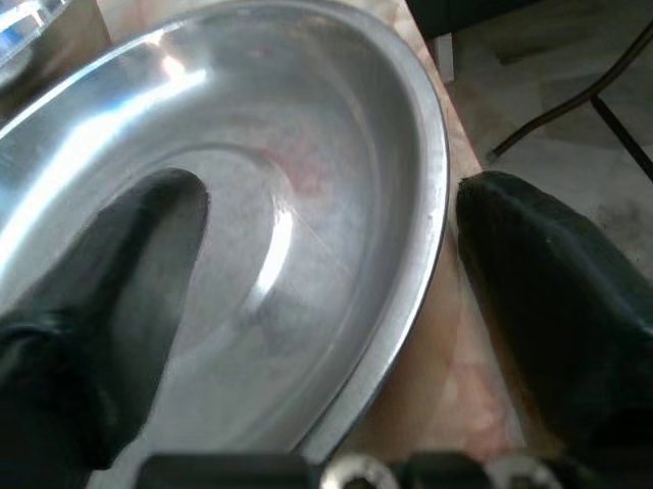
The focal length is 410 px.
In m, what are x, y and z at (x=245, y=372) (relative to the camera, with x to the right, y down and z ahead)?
(-0.020, 0.034, 0.103)

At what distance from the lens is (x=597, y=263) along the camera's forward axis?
6.1 centimetres

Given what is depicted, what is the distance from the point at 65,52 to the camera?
18.6 cm

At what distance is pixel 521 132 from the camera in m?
0.838

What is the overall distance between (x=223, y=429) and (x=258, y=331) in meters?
0.024

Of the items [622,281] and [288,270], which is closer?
[622,281]

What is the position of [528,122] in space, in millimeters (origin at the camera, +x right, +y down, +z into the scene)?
(419, -238, 849)

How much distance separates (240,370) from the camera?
0.103 m

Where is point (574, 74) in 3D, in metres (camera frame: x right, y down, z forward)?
(0.526, -0.344, 0.865)

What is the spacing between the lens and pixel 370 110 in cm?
11.8

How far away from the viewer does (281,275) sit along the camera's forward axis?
115 millimetres

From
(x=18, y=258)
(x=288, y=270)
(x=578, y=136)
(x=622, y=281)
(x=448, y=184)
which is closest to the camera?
(x=622, y=281)

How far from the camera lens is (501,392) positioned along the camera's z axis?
7.9 centimetres

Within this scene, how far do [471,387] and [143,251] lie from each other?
6.7 cm

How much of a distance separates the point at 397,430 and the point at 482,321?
29 mm

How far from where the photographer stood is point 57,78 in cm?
17.7

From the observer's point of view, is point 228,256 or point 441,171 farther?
point 228,256

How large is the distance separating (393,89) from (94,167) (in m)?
0.138

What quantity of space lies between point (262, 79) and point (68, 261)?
11.3 cm

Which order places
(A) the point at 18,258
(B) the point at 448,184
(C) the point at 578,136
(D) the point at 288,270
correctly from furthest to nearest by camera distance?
(C) the point at 578,136 → (A) the point at 18,258 → (D) the point at 288,270 → (B) the point at 448,184

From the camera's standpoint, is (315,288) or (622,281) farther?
(315,288)

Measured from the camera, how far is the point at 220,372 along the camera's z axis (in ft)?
0.346
